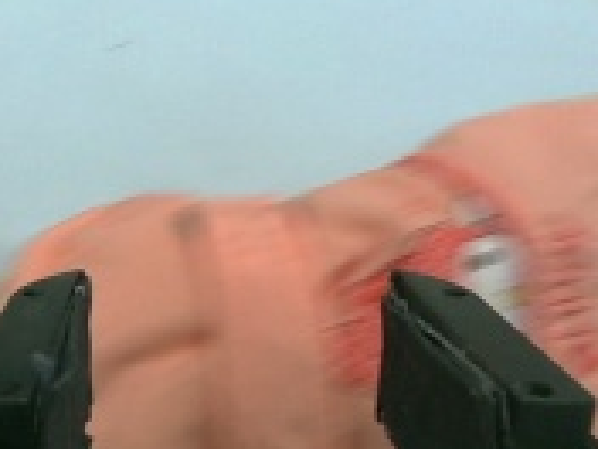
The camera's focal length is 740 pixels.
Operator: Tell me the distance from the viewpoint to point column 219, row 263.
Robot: 16.5 cm
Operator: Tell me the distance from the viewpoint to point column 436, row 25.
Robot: 29.2 cm
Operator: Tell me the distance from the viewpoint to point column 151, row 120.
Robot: 24.8 cm
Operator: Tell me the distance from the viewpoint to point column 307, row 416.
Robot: 15.8 cm
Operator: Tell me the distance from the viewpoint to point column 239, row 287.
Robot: 16.2 cm
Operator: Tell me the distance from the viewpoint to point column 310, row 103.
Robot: 26.1 cm
